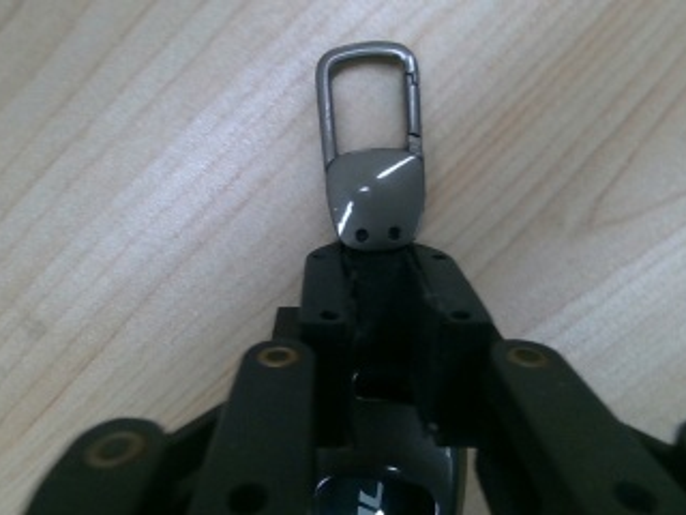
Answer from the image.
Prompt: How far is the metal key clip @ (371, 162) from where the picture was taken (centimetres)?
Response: 8.4

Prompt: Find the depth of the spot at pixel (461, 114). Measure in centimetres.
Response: 10.3

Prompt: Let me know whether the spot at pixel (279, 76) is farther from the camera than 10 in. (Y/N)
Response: N.

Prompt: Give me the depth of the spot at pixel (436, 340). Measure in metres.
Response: 0.075

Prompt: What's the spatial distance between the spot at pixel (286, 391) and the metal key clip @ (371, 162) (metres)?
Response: 0.043

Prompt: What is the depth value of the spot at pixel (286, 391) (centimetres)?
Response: 6.3

